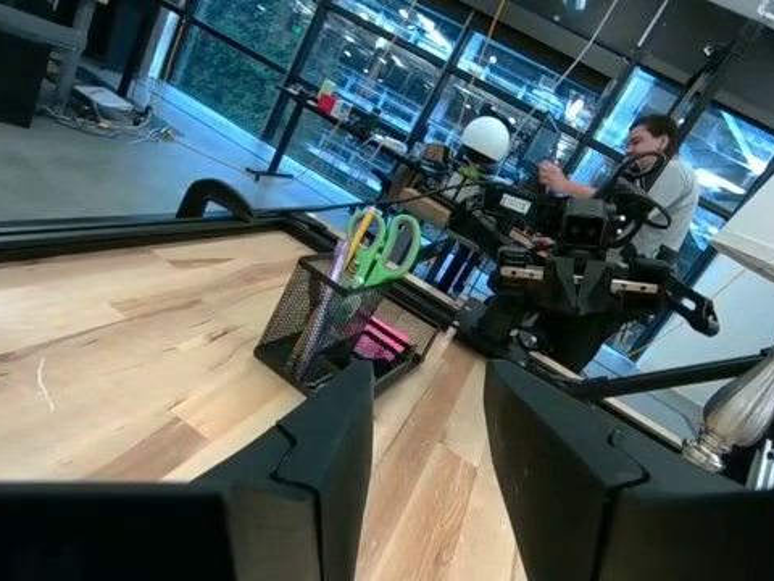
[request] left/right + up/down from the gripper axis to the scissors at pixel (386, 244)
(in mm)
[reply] 11 mm left, 65 mm down
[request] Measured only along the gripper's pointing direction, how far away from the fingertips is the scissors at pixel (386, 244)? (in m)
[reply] 0.373 m
